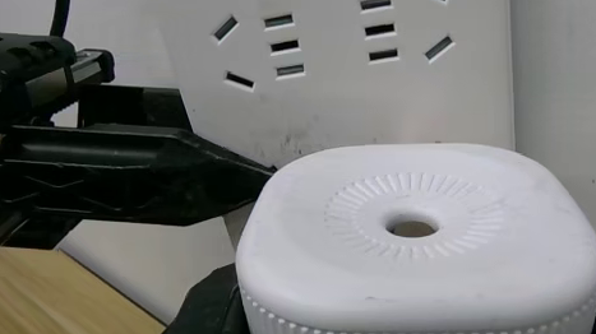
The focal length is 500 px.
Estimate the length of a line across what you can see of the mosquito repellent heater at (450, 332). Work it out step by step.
Real span ≈ 4.9 cm
Opposite edges: (250, 332), (591, 332)
Span in the image = 591 − 250 = 341 px
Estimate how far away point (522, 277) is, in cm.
6.7
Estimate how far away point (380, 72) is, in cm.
12.2
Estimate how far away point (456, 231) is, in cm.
7.9
